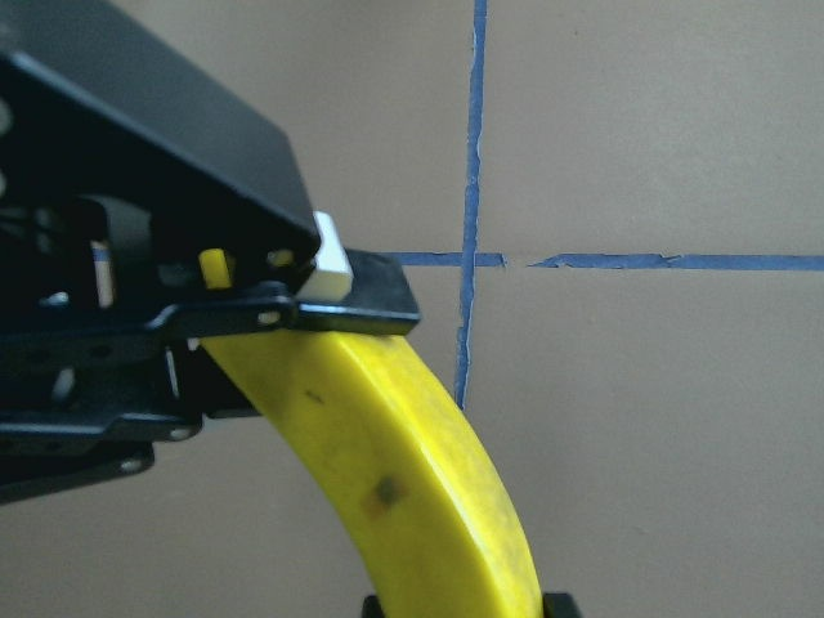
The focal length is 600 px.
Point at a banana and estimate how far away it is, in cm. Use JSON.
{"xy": [390, 449], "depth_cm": 11.3}
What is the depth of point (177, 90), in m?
0.10
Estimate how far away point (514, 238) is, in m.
0.41
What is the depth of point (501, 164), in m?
0.42
